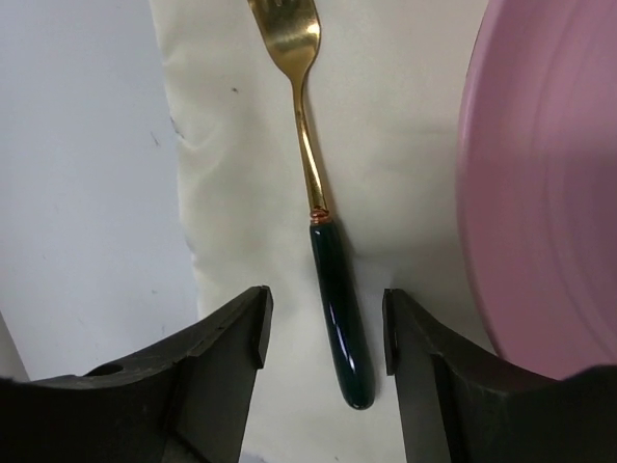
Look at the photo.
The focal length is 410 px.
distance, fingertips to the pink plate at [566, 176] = 0.086 m.
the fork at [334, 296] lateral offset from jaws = 0.003 m right.
